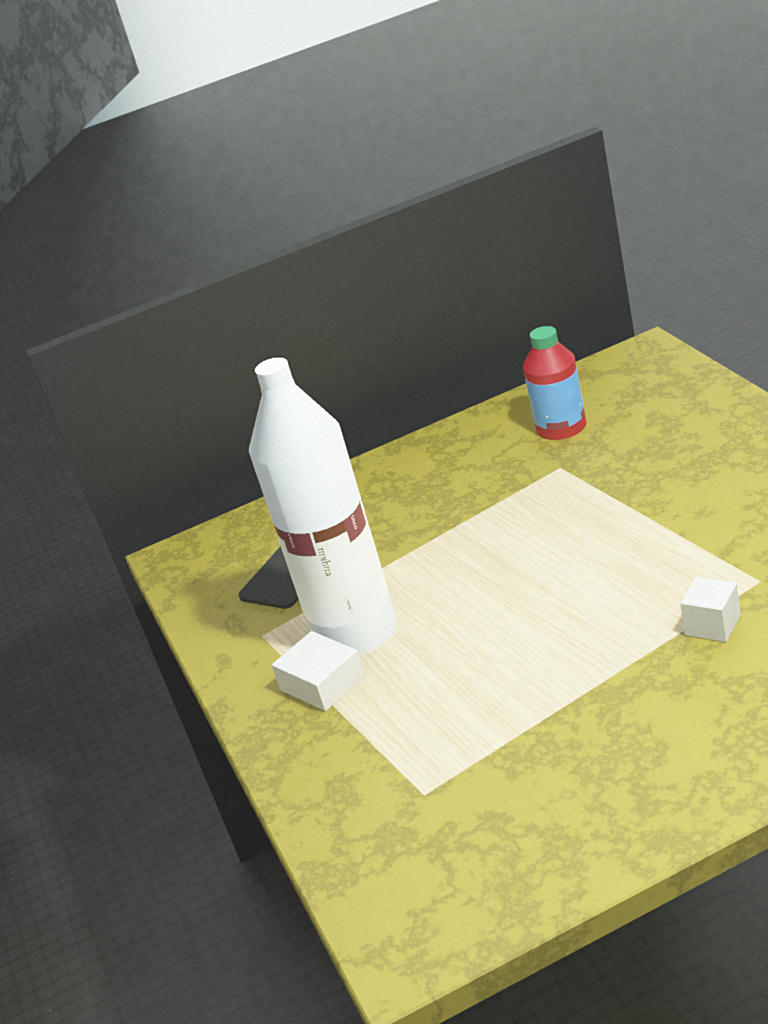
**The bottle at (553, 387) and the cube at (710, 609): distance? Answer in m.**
Approx. 0.42m.

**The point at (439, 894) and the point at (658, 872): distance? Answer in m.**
Approx. 0.17m.

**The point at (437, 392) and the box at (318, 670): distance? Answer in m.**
Approx. 0.60m.

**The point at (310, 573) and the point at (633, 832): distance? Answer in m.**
Approx. 0.40m.

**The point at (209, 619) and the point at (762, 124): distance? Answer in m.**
Approx. 2.92m.

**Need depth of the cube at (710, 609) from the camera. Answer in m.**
Approx. 1.30m.

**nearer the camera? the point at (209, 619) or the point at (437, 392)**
The point at (209, 619).

